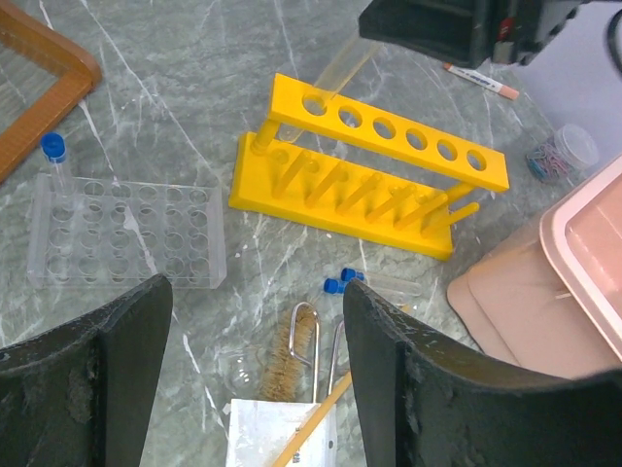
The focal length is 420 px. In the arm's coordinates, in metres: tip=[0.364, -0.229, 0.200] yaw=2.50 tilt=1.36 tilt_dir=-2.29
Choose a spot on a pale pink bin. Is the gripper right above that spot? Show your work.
Pale pink bin: pixel (568, 302)
Where the gripper would land: (179, 365)
Error right in the image ≈ 0.255 m
Error up in the image ≈ 0.041 m
Image right, in the arm's axes = (cos(yaw), sin(yaw)) = (cos(2.50), sin(2.50)) = (-0.801, 0.598)
Image up, in the arm's axes = (-sin(yaw), cos(yaw)) = (-0.598, -0.801)
Move = error right * image right + error up * image up = 0.255 * (-0.801, 0.598) + 0.041 * (-0.598, -0.801) = (-0.229, 0.120) m
Target = tip + move = (0.364, -0.229) + (-0.229, 0.120) = (0.135, -0.109) m
Distance to move = sqrt((-0.229)^2 + 0.120^2) = 0.259 m
Lined up (within 0.02 m)? 0.259 >= 0.02, so no
